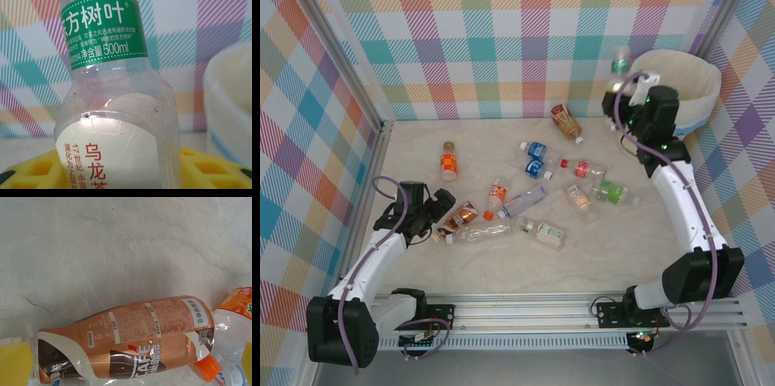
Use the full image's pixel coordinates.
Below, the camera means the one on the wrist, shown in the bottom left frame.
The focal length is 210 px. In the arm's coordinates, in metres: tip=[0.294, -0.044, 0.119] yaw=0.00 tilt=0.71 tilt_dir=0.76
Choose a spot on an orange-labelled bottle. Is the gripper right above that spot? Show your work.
Orange-labelled bottle: pixel (248, 312)
Spot straight below the gripper: (85, 324)
Offset right in the image ≈ 0.168 m
Offset up in the image ≈ -0.005 m, ignoring height (the point only appears above the landing spot because of the viewpoint)
Image right, in the arm's axes = (cos(yaw), sin(yaw)) = (cos(0.00), sin(0.00)) = (1.000, 0.000)
Image up, in the arm's axes = (-sin(yaw), cos(yaw)) = (0.000, 1.000)
Move = offset right · image right + offset up · image up = 0.168 · (1.000, 0.000) + (-0.005) · (0.000, 1.000) = (0.168, -0.005) m
Goal = tip + move = (0.294, -0.044) + (0.168, -0.005) = (0.462, -0.049) m
Length of the move = √(0.168² + (-0.005)²) = 0.168 m
Lined up (within 0.02 m)? 0.168 ≥ 0.02, so no
